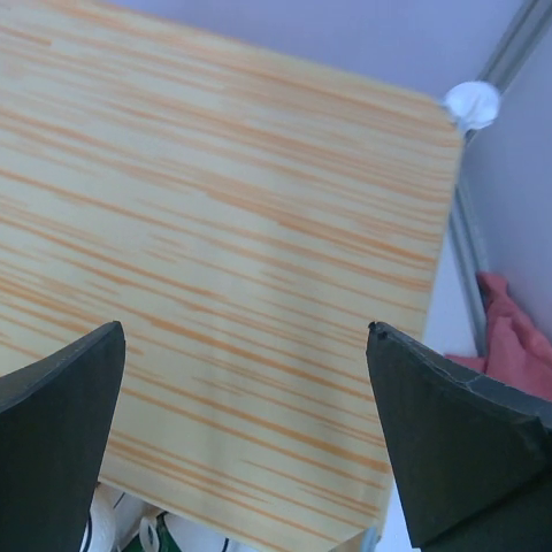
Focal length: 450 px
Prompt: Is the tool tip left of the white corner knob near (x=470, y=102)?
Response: yep

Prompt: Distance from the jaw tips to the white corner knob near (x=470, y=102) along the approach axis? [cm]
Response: 20.0 cm

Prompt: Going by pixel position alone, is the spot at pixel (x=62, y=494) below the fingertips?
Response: yep

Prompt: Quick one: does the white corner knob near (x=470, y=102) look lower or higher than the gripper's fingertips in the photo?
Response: higher

